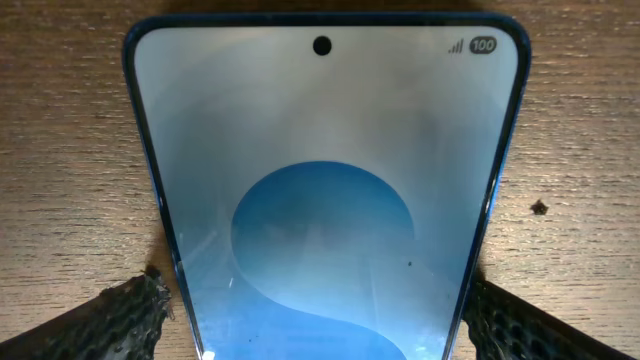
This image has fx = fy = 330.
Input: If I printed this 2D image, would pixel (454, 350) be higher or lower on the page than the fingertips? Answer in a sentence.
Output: In the 2D image, pixel (454, 350) appears lower than the fingertips.
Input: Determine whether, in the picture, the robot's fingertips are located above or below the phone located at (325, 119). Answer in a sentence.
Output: The robot's fingertips appear below the phone located at (325, 119) in the picture.
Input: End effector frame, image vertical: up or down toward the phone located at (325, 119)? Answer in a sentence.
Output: That's a move up.
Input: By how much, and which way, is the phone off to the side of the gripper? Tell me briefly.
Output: Estimate: 0.002 metres to the right.
